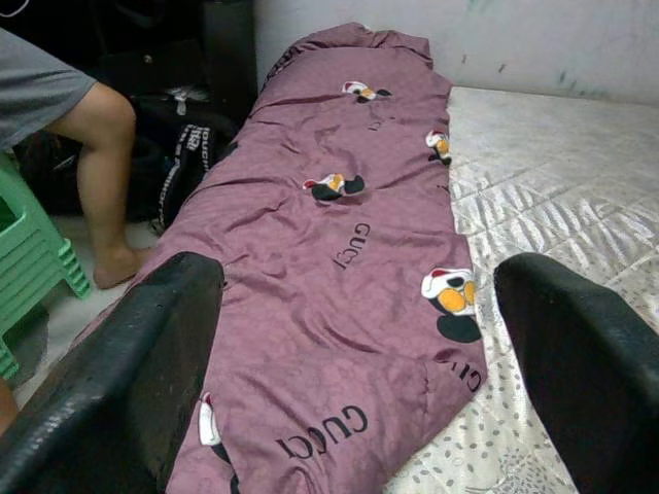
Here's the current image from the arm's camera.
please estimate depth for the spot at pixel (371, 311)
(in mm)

about 541 mm

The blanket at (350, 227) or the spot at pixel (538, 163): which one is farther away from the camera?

the spot at pixel (538, 163)

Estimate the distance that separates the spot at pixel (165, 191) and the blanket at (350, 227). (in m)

about 0.684 m

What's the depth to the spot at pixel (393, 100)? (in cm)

about 109.4 cm

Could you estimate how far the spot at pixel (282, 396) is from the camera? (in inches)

about 15.3 in

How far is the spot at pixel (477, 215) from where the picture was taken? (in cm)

about 76.1 cm

